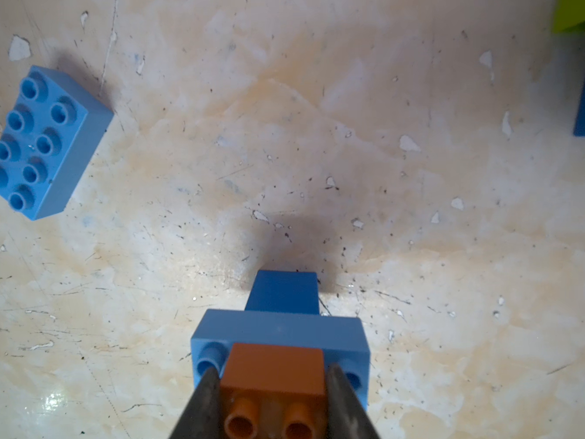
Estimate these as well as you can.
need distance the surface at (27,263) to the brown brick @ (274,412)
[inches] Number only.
7.0
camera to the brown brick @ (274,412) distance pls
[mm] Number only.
85
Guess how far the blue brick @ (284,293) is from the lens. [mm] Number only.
139
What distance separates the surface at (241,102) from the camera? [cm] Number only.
13.9
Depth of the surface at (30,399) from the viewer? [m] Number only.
0.190
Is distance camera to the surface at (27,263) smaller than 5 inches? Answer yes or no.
No.
